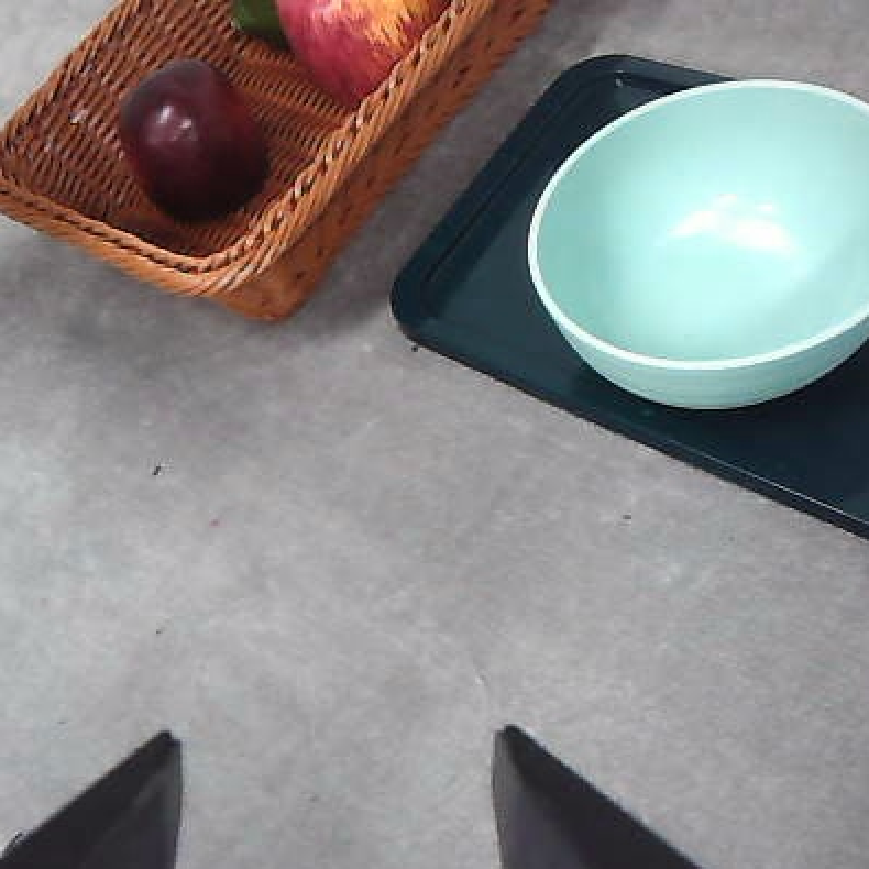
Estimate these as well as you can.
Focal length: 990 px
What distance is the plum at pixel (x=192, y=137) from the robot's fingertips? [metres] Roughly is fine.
0.38 m
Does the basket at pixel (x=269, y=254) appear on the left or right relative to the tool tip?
Left
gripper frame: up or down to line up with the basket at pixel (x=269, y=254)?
Up
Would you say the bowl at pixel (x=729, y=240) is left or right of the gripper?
Right
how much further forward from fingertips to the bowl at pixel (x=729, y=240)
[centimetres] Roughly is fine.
28 cm
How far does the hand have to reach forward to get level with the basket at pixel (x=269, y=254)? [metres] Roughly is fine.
0.29 m
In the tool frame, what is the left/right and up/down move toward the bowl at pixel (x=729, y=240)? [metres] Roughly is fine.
Right: 0.15 m, up: 0.04 m
